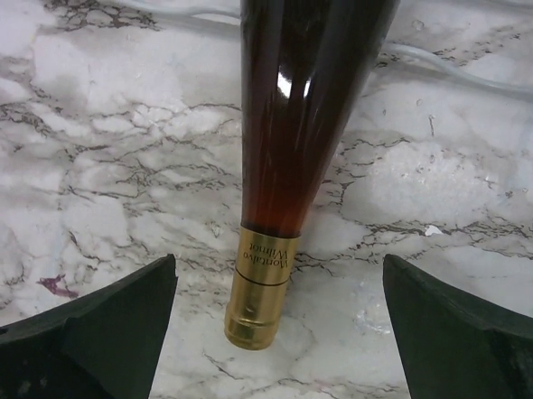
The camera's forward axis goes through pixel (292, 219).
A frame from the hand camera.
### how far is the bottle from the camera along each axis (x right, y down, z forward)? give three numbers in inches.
(0.3, -2.6, 5.4)

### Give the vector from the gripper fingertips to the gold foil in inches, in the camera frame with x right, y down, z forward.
(-0.3, 0.1, 0.7)

